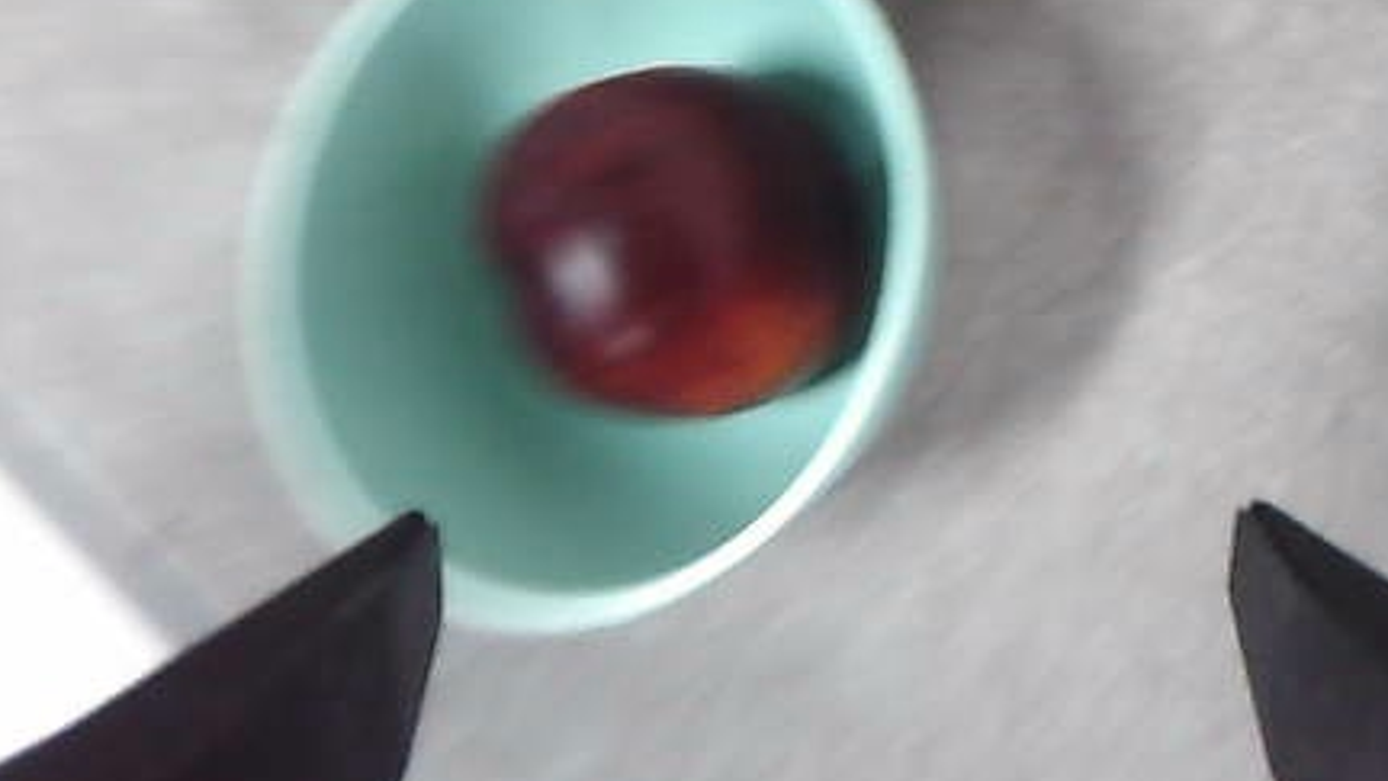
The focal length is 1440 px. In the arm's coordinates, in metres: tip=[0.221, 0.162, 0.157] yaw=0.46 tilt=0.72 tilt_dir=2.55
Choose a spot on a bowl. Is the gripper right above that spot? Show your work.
Bowl: pixel (377, 406)
Where the gripper would land: (1159, 562)
Offset right in the picture: about -0.132 m
Offset up in the picture: about 0.026 m
Picture right, in the arm's axes = (cos(yaw), sin(yaw)) = (cos(0.46), sin(0.46)) = (0.896, 0.444)
Picture up, in the arm's axes = (-sin(yaw), cos(yaw)) = (-0.444, 0.896)
Move = offset right * picture right + offset up * picture up = -0.132 * (0.896, 0.444) + 0.026 * (-0.444, 0.896) = (-0.130, -0.035) m
Target = tip + move = (0.221, 0.162) + (-0.130, -0.035) = (0.091, 0.127) m
Length of the move = sqrt((-0.130)^2 + (-0.035)^2) = 0.135 m
Lined up (within 0.02 m)? 0.135 >= 0.02, so no
